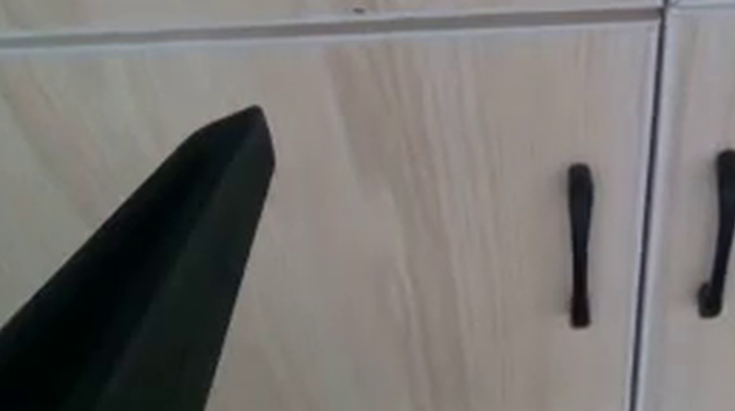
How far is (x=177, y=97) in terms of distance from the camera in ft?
1.48

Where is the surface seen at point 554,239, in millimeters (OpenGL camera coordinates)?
(108, -20, -531)

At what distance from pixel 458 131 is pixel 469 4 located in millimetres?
84

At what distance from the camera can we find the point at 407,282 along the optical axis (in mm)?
575

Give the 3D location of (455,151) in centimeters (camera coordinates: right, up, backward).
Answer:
(4.5, 2.7, -47.0)

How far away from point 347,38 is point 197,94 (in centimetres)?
8.0

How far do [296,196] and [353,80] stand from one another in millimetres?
100

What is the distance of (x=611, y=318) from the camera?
59.6cm

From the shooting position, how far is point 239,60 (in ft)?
1.40

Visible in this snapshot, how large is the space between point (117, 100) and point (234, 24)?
0.259 feet

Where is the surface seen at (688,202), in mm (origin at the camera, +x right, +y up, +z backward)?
(178, 1, -496)

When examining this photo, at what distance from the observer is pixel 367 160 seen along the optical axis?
0.48 metres

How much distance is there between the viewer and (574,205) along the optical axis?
0.49 m

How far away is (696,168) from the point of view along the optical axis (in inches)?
18.52

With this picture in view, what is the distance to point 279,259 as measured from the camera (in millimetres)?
562

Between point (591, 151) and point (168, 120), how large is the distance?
204mm

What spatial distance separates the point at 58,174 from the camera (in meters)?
0.51
